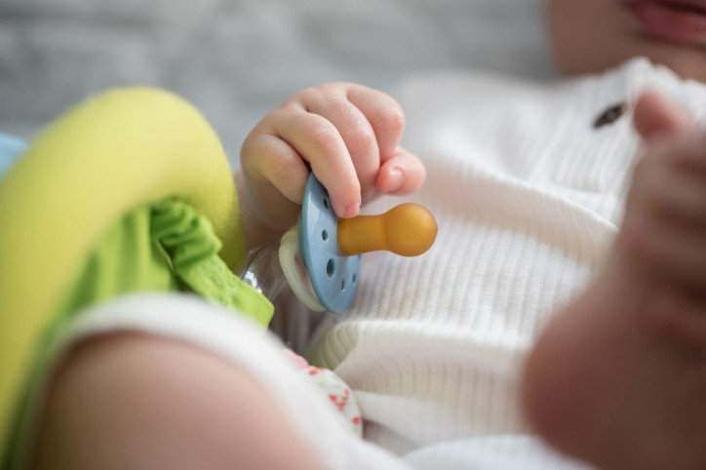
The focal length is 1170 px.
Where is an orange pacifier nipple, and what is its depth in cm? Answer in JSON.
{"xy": [389, 231], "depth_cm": 34.1}
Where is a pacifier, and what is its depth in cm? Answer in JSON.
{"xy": [334, 250], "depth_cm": 34.3}
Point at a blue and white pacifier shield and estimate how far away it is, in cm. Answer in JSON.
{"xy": [326, 251], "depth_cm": 33.6}
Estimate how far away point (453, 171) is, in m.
0.40
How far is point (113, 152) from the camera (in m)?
0.28
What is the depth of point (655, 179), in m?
0.26
